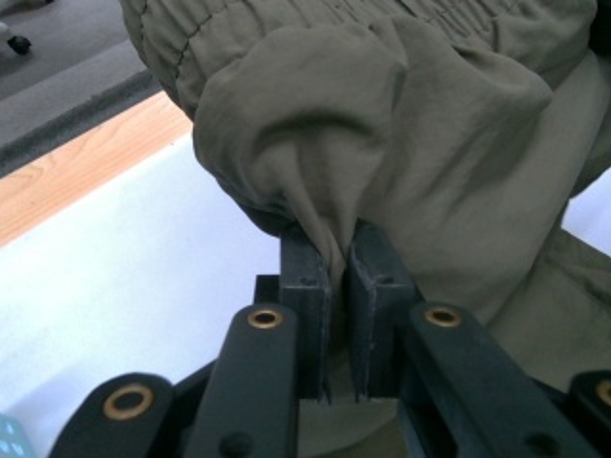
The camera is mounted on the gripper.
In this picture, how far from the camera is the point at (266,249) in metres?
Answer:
0.33 metres.
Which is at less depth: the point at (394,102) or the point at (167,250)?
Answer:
The point at (394,102).
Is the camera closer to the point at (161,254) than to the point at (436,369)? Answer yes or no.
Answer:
No.
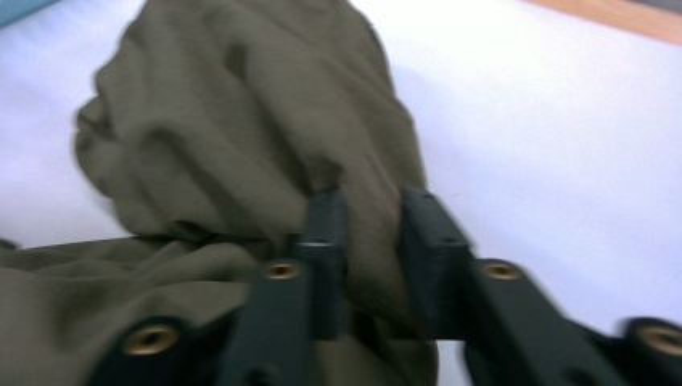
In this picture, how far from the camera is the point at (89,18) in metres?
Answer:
0.31 metres.
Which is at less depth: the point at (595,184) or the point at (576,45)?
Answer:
The point at (595,184).
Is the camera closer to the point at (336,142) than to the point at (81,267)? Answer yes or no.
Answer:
Yes.
